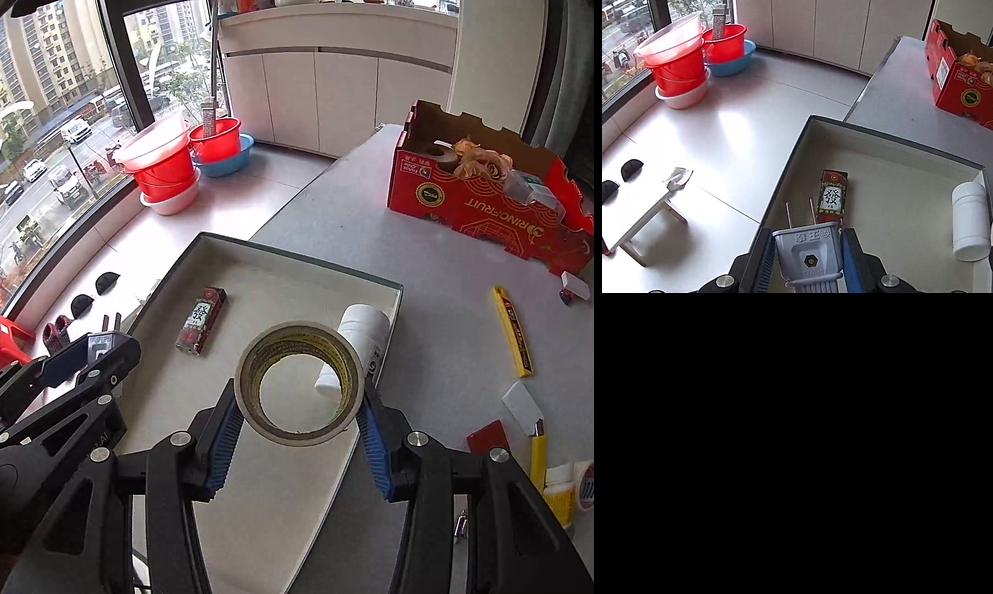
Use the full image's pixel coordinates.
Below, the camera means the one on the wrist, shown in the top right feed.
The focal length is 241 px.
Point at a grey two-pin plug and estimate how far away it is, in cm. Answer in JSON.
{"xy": [809, 257], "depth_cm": 10.8}
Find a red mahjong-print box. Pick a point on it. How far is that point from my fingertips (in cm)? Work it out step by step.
Where the fingertips would meet: at (806, 238), depth ≈ 13.1 cm
Red mahjong-print box: at (833, 195), depth ≈ 21.2 cm
Ahead = object depth - fingertip depth = 21.2 - 13.1 = 8.1 cm
Right of the fingertips ≈ 2.4 cm
Down from the fingertips ≈ -1.7 cm
Distance = sqrt(ahead^2 + right^2 + down^2) = sqrt(8.1^2 + 2.4^2 + (-1.7)^2) = 8.6 cm
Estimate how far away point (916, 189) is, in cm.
23.3
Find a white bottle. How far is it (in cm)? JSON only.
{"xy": [970, 220], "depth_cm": 17.3}
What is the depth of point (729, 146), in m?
0.984
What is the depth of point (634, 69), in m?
1.016
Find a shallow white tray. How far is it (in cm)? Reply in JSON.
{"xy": [890, 143], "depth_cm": 23.6}
